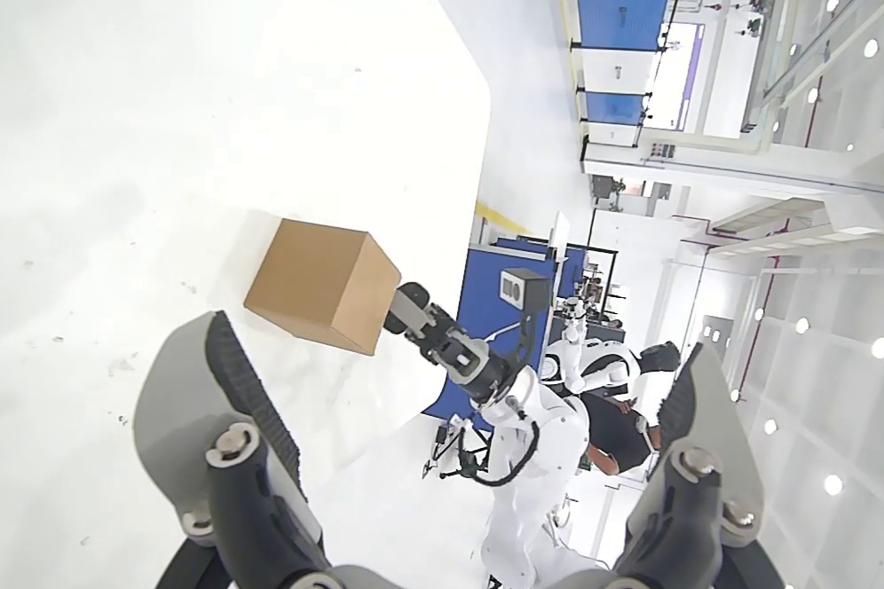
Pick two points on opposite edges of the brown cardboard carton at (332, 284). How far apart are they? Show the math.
True size ~ 10.7 cm
Endpoints: (264, 260), (389, 305)
Size in the image = sqrt((389 - 264)**2 + (305 - 260)**2) = 133 px
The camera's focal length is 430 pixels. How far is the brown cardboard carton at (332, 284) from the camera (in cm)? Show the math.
Distance = focal length * true size / size in the image = 430 * 10.7 / 133 = 34.6 cm
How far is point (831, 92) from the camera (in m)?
5.673
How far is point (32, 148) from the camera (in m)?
0.180
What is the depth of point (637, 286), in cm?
700.2
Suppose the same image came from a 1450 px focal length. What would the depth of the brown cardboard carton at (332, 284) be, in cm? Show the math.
Distance = focal length * true size / size in the image = 1450 * 10.7 / 133 = 116.7 cm
